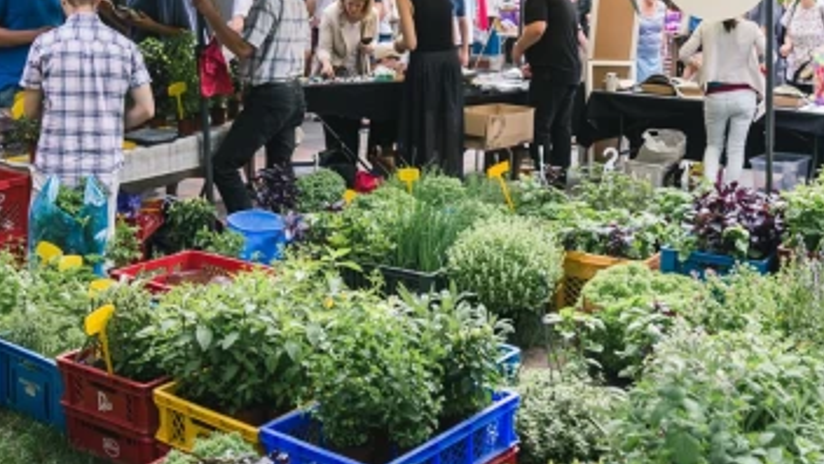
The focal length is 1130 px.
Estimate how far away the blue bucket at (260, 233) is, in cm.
573.0
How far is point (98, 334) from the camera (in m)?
3.80
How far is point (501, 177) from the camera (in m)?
6.67
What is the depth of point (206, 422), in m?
3.62
